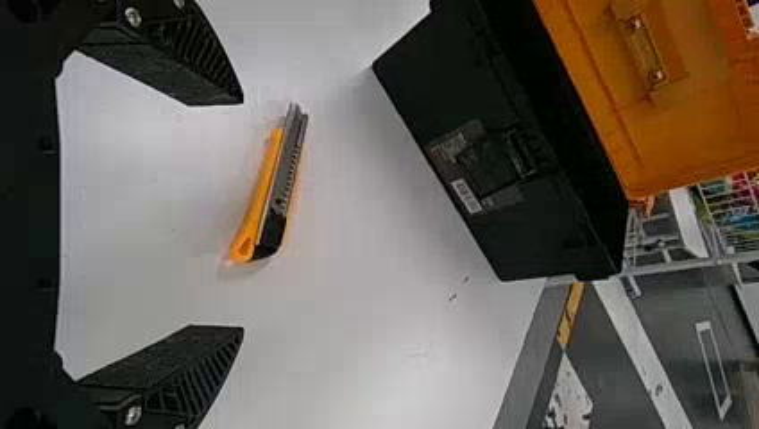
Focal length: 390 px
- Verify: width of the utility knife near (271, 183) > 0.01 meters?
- Yes.
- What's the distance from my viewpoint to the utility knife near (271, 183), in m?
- Its depth is about 0.306 meters.
